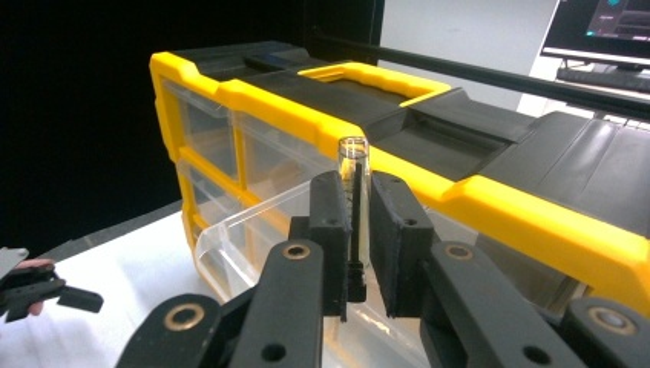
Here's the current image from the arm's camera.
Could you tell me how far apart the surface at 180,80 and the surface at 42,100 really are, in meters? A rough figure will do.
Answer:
0.87
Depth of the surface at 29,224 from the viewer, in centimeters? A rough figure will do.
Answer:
99
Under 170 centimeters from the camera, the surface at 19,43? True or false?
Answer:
true
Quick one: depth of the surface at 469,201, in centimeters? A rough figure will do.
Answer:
14
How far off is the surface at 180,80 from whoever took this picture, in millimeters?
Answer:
296
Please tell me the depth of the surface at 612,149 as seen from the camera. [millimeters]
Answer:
181
